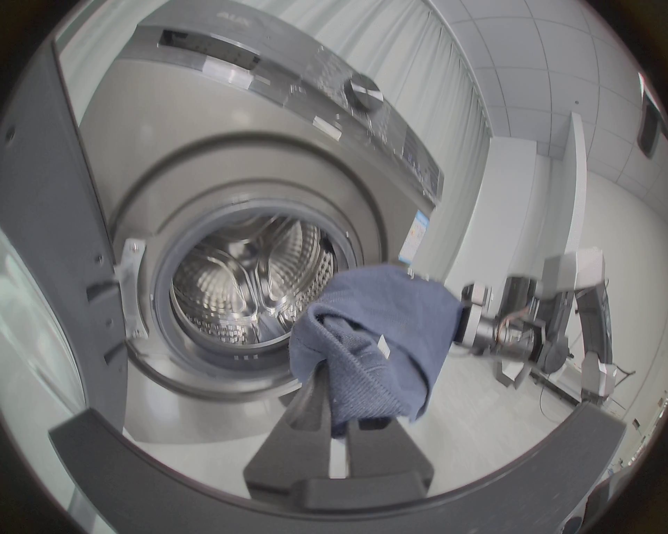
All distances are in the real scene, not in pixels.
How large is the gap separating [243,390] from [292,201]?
1.151 feet

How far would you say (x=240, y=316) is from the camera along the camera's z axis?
1.741 ft

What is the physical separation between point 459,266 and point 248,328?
2.482 metres

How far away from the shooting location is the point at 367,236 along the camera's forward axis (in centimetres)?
30.4

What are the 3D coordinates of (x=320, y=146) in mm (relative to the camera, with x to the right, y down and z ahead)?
(-16, -145, 192)

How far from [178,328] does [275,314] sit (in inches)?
15.32

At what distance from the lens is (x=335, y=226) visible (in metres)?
0.256

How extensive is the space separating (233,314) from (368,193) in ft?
1.710

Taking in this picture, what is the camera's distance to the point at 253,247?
47.2 cm

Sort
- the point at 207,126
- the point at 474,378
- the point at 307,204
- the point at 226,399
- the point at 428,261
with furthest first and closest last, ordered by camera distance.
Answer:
the point at 428,261, the point at 474,378, the point at 226,399, the point at 307,204, the point at 207,126

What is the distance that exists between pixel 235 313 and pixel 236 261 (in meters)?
0.179

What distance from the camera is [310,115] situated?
16.7 cm

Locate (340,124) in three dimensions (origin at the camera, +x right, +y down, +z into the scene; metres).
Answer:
(0.007, -0.178, 0.188)

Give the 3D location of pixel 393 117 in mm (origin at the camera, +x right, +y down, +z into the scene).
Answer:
(95, -239, 228)

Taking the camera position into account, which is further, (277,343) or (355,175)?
(277,343)

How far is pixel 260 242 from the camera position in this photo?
1.565ft

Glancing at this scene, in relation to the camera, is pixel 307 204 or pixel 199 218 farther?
pixel 307 204

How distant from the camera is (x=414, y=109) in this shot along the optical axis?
2.852 feet

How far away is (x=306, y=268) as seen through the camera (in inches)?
23.79

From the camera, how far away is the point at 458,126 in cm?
120.0

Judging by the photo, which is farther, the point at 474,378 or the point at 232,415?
the point at 474,378

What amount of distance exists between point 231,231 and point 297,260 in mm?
226

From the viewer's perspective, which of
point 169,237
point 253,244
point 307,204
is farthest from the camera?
point 253,244
